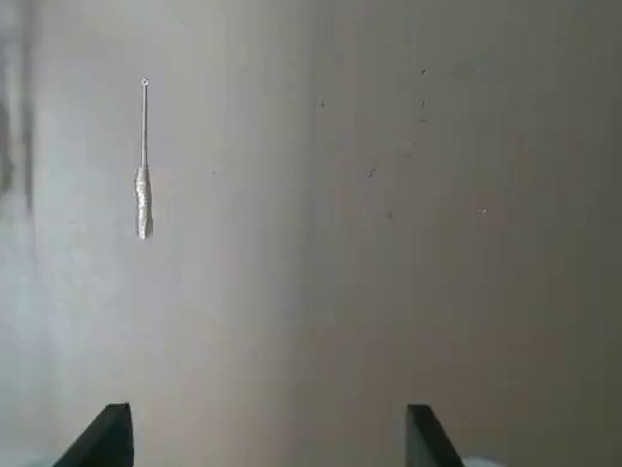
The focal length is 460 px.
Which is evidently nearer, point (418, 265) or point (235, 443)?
point (418, 265)

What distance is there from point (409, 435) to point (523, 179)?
1.646 ft

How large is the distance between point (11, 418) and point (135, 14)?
0.568 m

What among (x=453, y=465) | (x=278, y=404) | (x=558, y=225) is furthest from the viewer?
(x=278, y=404)

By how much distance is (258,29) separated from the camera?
546 mm

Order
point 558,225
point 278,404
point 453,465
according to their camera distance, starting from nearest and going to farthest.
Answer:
point 453,465, point 558,225, point 278,404

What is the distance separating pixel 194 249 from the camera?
58.7cm

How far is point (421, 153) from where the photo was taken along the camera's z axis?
562 millimetres

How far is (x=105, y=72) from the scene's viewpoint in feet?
1.828

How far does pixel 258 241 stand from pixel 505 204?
0.305 m

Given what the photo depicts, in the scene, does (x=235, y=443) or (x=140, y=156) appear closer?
(x=140, y=156)

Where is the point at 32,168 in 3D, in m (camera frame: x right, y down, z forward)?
(-0.352, -0.083, 0.576)

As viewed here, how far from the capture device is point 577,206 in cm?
56.6

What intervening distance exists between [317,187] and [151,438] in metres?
0.416

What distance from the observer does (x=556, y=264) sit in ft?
1.893

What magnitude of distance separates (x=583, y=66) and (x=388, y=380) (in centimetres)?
44.3

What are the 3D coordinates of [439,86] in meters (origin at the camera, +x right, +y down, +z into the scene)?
(0.150, -0.171, 0.550)

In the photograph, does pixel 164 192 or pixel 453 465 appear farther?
pixel 164 192

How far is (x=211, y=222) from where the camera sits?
0.581 meters

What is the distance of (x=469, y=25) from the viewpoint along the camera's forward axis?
540 mm

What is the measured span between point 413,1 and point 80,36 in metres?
0.394

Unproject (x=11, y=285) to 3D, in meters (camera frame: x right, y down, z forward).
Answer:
(-0.399, 0.069, 0.600)

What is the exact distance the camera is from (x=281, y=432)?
0.620 metres
